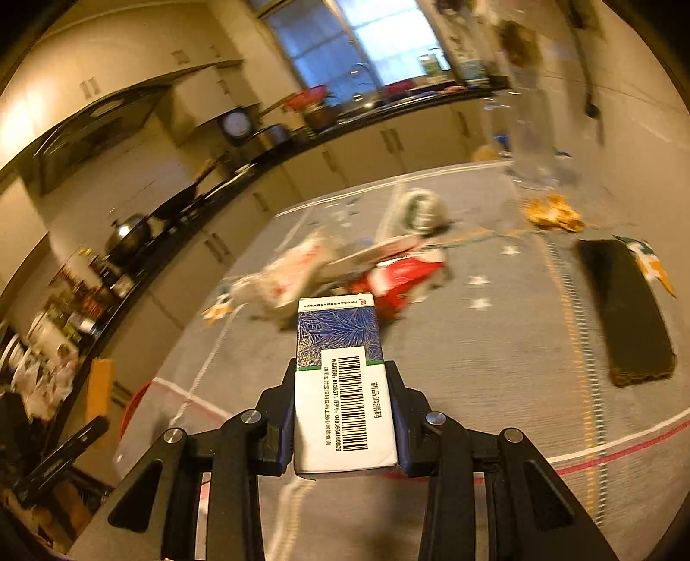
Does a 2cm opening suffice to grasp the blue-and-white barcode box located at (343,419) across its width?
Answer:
no
